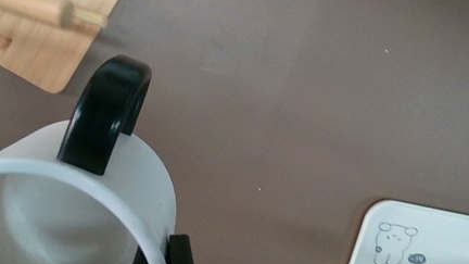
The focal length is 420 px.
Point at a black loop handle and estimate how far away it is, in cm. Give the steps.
Position in the image: (112, 99)
Edge pixels: (84, 168), (128, 57)
Apparent span = √((128 - 84)² + (168 - 57)²) = 119 px
True span ≈ 3.9 cm
Distance from the camera = focal length · true span / apparent span = 420 · 3.9 / 119 = 13.8 cm
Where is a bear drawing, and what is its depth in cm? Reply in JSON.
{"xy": [394, 238], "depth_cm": 56.4}
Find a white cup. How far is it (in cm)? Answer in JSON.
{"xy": [7, 227], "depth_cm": 19.9}
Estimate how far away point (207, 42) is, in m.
0.481
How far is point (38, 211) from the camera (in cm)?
20.9
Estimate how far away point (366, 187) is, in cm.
54.5
